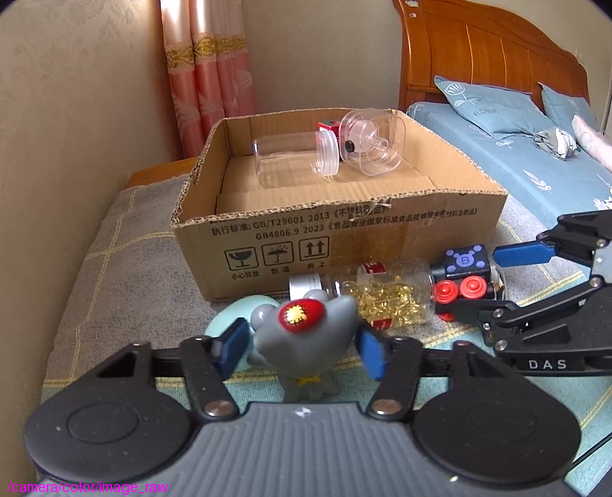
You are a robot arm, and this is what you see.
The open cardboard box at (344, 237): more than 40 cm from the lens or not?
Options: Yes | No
No
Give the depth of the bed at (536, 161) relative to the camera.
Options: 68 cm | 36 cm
68 cm
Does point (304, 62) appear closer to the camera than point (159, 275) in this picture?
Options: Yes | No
No
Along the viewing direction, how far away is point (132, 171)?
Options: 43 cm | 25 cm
43 cm
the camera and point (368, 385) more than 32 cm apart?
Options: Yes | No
No
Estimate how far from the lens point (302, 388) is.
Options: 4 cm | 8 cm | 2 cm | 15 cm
15 cm
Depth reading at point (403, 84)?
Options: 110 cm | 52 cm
110 cm
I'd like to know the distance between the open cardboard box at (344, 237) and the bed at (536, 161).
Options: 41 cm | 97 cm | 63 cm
97 cm
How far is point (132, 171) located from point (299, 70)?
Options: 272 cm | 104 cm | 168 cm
104 cm
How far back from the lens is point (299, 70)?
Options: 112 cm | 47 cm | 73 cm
112 cm
